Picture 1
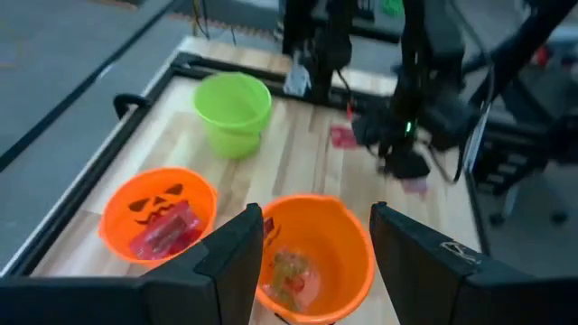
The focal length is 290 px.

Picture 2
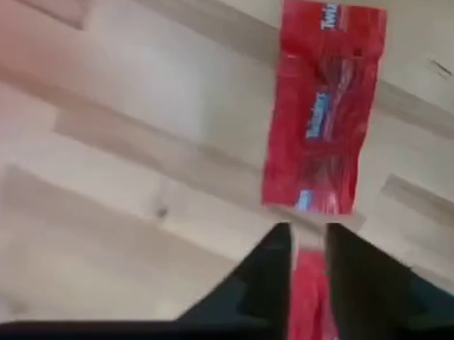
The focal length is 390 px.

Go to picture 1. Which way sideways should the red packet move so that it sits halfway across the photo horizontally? Right
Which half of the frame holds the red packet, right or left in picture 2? Right
